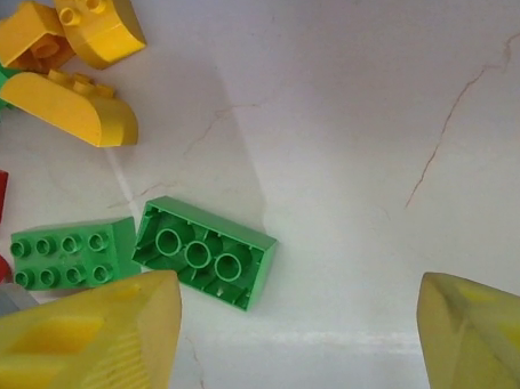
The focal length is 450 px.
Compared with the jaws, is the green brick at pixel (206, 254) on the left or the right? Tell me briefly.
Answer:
Left for the green brick at pixel (206, 254).
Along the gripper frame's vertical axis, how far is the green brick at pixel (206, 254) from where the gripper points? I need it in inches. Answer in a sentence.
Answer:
It's 3.1 in down in the gripper's frame.
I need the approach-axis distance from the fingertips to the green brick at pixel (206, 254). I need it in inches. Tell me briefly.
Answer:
3.9 in.
